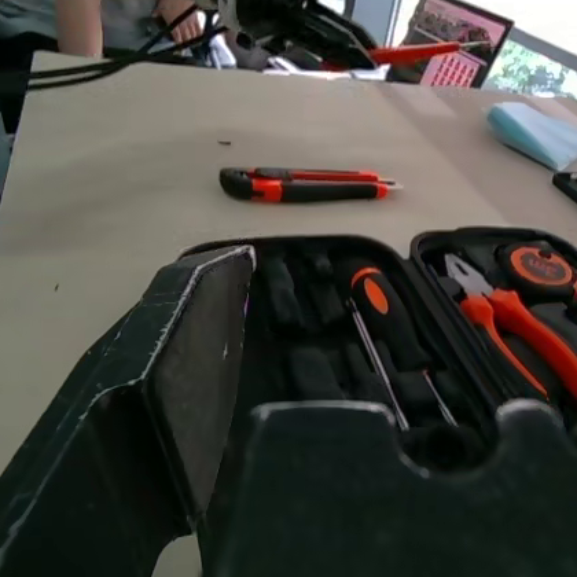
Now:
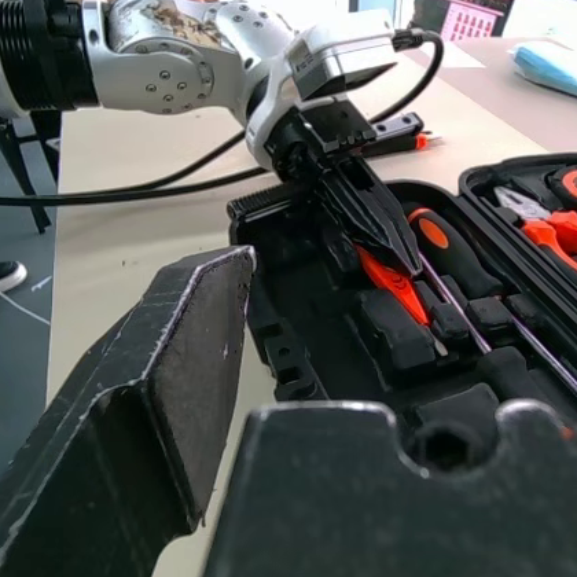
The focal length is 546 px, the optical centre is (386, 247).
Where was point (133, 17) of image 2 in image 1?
moved
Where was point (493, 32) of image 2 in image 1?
[474, 82]
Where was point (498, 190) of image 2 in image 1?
[448, 257]
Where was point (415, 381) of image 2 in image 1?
hidden
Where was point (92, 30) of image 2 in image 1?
moved
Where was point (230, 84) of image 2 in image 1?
moved
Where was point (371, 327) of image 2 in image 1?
[297, 390]
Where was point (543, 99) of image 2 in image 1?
[508, 161]
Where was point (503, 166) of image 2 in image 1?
[457, 234]
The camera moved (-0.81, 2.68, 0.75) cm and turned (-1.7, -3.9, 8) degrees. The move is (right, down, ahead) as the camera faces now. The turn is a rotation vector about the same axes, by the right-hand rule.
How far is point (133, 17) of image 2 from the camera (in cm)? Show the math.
Same point in image 1: it moved, so can't triangulate
Depth ≈ 29.3 cm
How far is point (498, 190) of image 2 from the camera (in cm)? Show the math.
Same point in image 1: (448, 257)
Lens distortion: small
Without the rotation = (448, 257) rotated by (1.7, 3.9, -8) degrees = (486, 229)
Shift in y = 229 - 190 = 39 px
Pixels from centre = 229 - 247 = -18 px
Depth = (focal length × move down - pixels from centre × move ahead) / shift = (546 × 2.68 - (-18) × 0.75) / 39 = (1463.28 - (-13.5)) / 39 = 1476.78 / 39 = 37.9 cm
